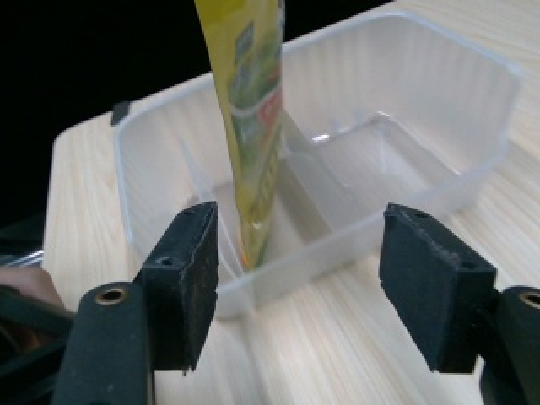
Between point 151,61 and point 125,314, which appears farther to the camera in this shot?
point 151,61

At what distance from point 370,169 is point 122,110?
31.7cm

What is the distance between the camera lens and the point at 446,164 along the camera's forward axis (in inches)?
11.41

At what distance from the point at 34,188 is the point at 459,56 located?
110.3 cm

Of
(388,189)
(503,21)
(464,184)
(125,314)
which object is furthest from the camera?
(503,21)

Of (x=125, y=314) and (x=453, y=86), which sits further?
(x=453, y=86)

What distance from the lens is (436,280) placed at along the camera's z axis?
0.077 m

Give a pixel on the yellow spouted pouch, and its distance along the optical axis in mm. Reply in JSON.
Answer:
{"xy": [250, 102], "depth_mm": 153}

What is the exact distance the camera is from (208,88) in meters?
0.277

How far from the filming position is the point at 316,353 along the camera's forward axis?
220 millimetres

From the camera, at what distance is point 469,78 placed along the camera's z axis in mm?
244

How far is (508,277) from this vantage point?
0.226 meters

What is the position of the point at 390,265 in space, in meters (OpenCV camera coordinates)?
(0.032, 0.017, 0.098)

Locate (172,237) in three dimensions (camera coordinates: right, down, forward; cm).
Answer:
(-2.2, 0.8, 8.3)

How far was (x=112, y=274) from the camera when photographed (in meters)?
0.293

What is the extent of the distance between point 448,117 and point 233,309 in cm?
21.1

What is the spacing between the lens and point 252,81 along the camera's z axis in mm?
149

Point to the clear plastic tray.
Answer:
(449, 93)

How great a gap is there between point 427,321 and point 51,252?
335mm
